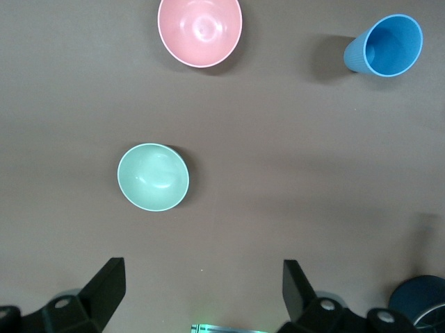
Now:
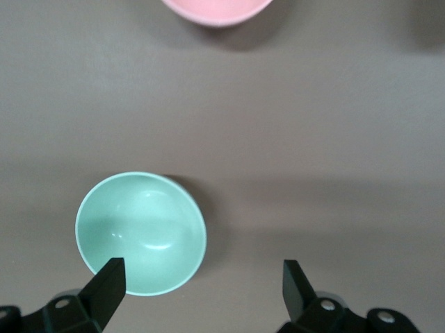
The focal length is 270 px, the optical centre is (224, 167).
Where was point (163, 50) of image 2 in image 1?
[168, 72]
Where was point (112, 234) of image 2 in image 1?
[136, 177]
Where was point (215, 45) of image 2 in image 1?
[198, 71]
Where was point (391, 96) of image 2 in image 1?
[300, 106]
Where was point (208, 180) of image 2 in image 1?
[192, 149]
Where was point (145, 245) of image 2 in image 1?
[154, 185]
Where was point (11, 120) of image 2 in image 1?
[75, 108]
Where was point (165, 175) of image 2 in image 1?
[168, 145]
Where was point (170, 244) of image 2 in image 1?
[168, 185]
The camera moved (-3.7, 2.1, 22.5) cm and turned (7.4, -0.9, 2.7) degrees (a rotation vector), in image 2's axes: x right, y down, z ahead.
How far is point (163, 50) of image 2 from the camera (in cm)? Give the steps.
In image 1: (168, 72)
Lens distortion: small
Without the rotation = (168, 72) rotated by (-7.4, 0.9, -2.7) degrees = (171, 112)
Shift in y = 112 - 50 = 62 px
Pixels from centre = 112 - 167 = -55 px
Depth = (focal length * move down - pixels from centre * move ahead) / shift = (270 * 2.1 - (-55) * 22.5) / 62 = (567 - (-1237.5)) / 62 = 1804.5 / 62 = 29.1 cm
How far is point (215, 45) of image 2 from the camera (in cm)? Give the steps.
In image 1: (198, 71)
Lens distortion: small
Without the rotation = (198, 71) rotated by (-7.4, 0.9, -2.7) degrees = (200, 110)
Shift in y = 110 - 45 = 65 px
Pixels from centre = 110 - 167 = -57 px
Depth = (focal length * move down - pixels from centre * move ahead) / shift = (270 * 2.1 - (-57) * 22.5) / 65 = (567 - (-1282.5)) / 65 = 1849.5 / 65 = 28.5 cm
